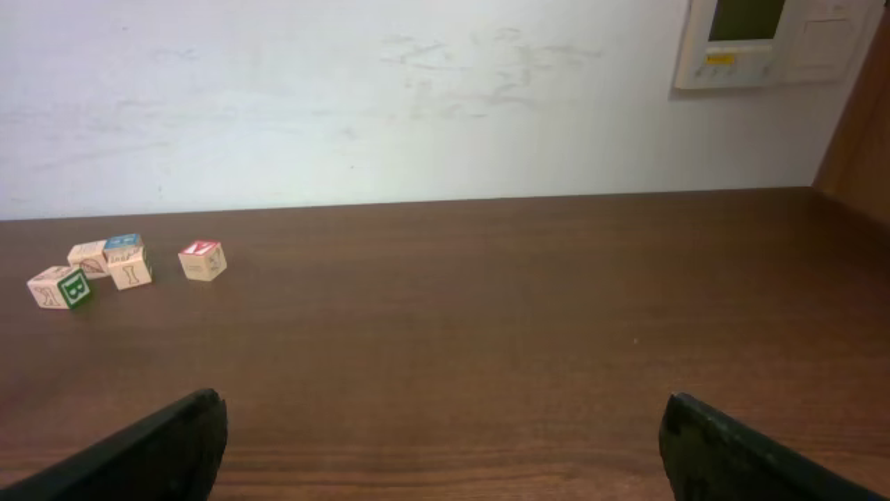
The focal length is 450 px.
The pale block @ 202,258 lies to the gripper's left.
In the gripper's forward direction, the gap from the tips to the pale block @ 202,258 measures 341 millimeters.
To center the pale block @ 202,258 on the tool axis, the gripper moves 247 millimeters to the left and 128 millimeters down.
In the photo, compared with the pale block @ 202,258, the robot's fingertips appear lower.
